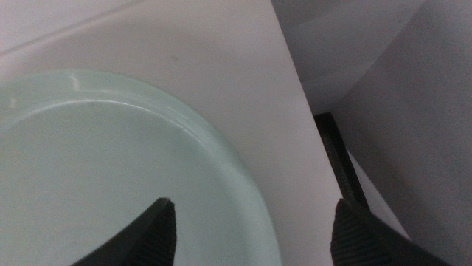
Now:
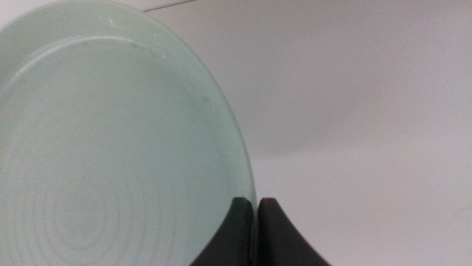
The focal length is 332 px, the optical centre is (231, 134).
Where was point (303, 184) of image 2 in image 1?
out of view
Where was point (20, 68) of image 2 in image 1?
out of view
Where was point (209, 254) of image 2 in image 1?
on the gripper
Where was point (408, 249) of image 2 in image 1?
out of view
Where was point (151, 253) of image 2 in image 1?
out of view
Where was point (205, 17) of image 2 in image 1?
out of view
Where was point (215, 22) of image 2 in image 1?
out of view
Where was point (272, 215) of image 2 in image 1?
on the gripper
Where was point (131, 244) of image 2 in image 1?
out of view
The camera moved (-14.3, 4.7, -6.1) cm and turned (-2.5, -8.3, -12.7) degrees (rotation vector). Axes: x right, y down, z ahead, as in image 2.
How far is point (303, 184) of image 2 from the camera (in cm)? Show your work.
Same point in image 1: out of view, so can't triangulate
Estimated depth ≈ 22.8 cm
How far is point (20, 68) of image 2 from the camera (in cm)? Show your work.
Same point in image 1: out of view, so can't triangulate
Estimated depth ≈ 17.6 cm
